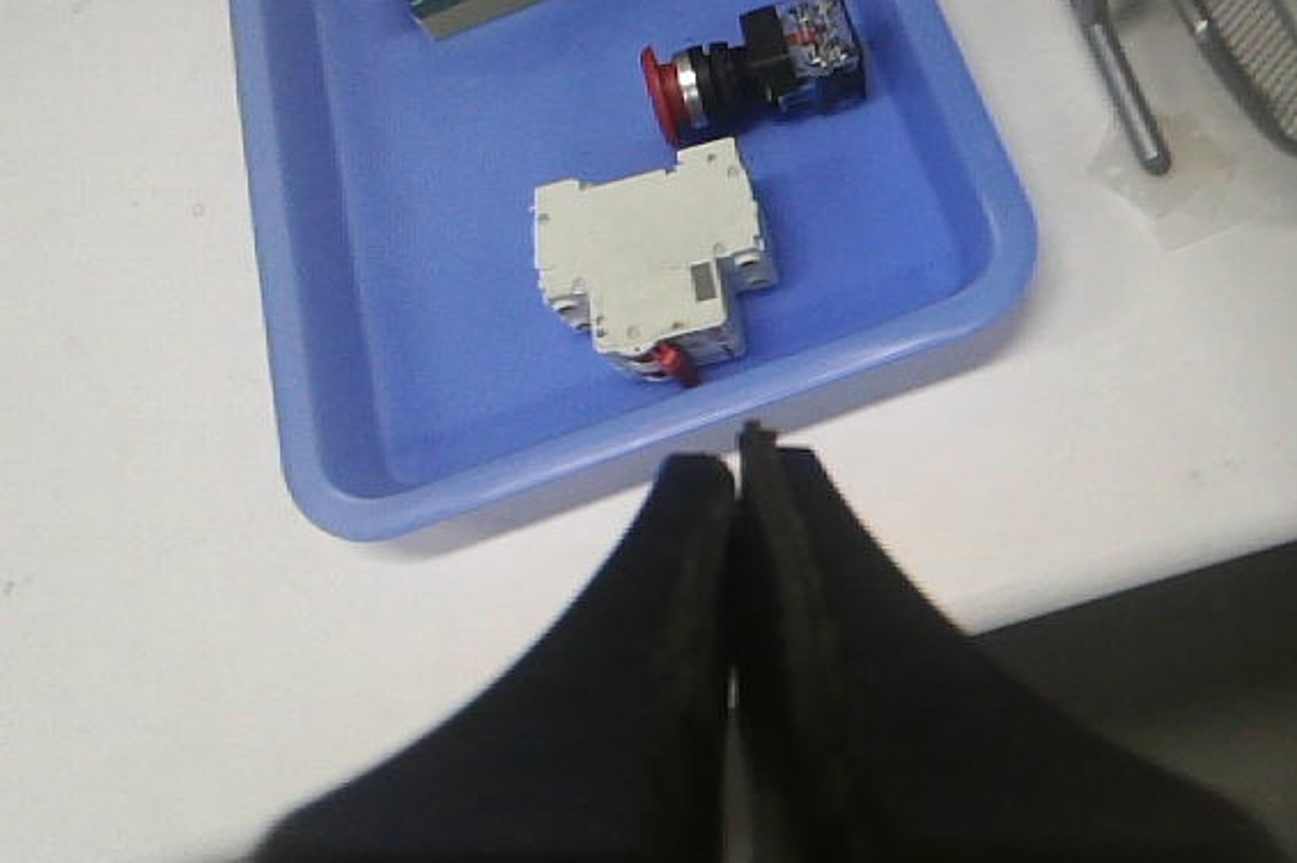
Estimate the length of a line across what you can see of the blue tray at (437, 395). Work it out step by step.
Real size ≈ 26.3 cm
Opposite edges: (252, 180), (956, 48)
Apparent size = √((956 - 252)² + (180 - 48)²) = 716 px
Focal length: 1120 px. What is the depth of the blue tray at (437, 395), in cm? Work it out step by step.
Depth = focal length × real size / apparent size = 1120 × 26.3 / 716 = 41.1 cm
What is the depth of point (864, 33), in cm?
42.4
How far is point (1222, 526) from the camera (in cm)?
33.5
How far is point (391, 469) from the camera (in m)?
0.394
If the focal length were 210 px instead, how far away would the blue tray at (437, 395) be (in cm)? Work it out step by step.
Depth = focal length × real size / apparent size = 210 × 26.3 / 716 = 7.7 cm
